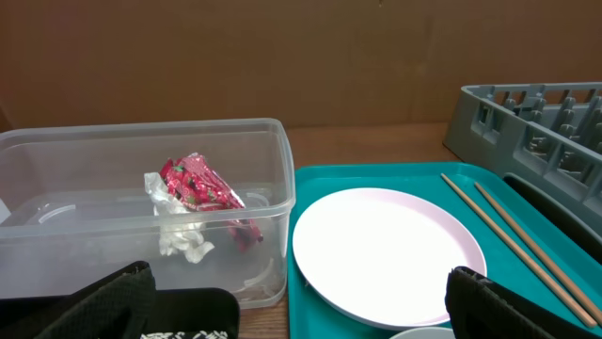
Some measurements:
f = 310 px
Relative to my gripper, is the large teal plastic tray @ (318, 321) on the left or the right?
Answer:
Right
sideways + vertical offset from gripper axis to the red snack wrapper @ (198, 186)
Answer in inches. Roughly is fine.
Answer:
4 inches to the left; 3 inches down
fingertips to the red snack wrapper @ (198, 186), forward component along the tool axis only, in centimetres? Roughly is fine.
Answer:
20 centimetres
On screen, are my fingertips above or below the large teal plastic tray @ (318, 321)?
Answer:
Above
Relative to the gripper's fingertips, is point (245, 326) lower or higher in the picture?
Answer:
Lower
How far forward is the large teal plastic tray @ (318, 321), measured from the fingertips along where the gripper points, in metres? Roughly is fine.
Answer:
0.10 metres
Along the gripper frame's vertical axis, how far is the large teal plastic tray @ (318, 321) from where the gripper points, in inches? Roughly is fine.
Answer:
6 inches down
